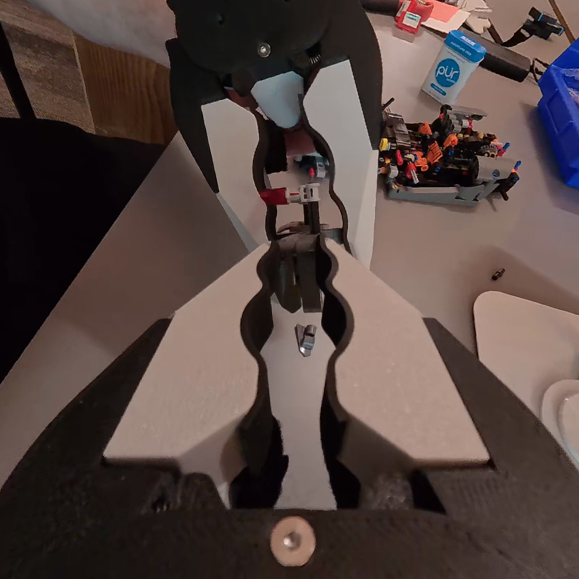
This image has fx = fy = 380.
The straight-line distance between the white-and-blue bottle at pixel (451, 69) and the table at pixel (432, 249) is eleven inches.
In camera coordinates, the table at pixel (432, 249) has a depth of fourteen inches.
The estimated depth of the white-and-blue bottle at pixel (451, 69) from the camera is eighteen inches.
Relative to the camera, the spot at pixel (456, 350) sits at a depth of three inches.
